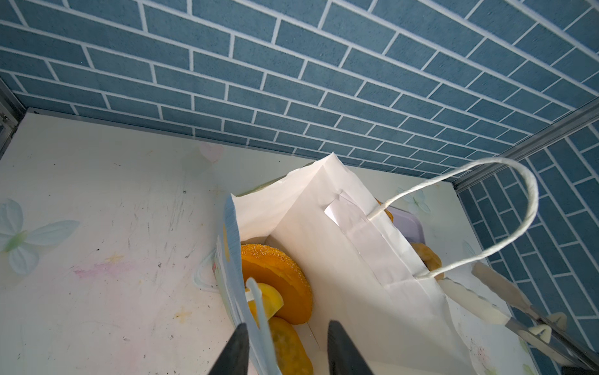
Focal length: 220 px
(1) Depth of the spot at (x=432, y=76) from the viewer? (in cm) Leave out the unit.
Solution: 45.4
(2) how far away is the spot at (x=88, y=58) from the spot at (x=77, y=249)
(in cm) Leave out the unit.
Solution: 28.6
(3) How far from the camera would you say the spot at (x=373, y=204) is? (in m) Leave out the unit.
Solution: 0.200
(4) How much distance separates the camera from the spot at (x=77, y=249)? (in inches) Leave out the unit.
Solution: 12.1
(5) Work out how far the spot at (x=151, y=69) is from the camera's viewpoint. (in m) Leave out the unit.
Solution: 0.375
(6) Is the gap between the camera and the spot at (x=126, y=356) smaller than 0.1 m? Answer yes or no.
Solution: no
